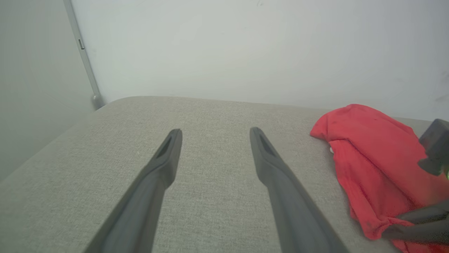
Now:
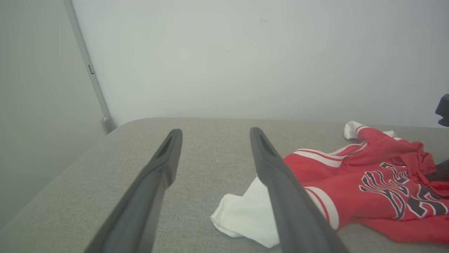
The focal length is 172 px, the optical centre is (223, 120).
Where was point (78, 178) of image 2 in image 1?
[67, 146]
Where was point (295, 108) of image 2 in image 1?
[286, 95]
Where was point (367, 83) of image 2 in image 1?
[356, 74]
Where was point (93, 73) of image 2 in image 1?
[83, 48]
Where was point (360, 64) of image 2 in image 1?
[350, 54]
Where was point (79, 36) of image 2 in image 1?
[70, 7]
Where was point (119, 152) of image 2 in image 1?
[110, 124]
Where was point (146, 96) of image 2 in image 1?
[137, 76]
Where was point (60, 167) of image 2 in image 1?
[48, 142]
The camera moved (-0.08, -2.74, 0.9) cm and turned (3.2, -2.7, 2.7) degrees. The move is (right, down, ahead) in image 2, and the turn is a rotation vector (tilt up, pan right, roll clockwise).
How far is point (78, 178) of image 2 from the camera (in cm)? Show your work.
Same point in image 1: (67, 146)
Lens distortion: too large to triangulate
Depth by eye ≈ 29.7 cm
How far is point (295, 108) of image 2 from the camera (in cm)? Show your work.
Same point in image 1: (286, 95)
Lens distortion: small
Corrected for the turn = (286, 95) rotated by (-3.2, 2.7, -2.7) degrees = (294, 101)
Disparity in y = 101 − 108 = -7 px, too small to triangulate
Depth by eye ≈ 65.3 cm
